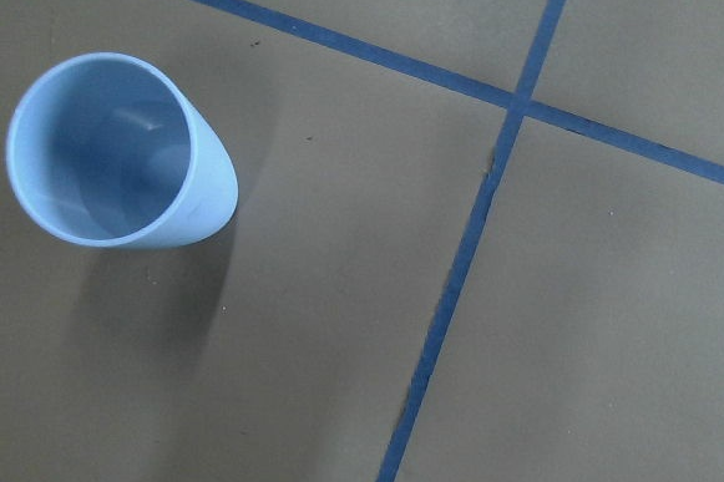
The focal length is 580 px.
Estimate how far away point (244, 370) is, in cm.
33.4
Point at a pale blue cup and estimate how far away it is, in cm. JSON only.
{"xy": [117, 166], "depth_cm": 30.6}
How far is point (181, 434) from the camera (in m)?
0.333
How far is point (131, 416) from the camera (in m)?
0.333
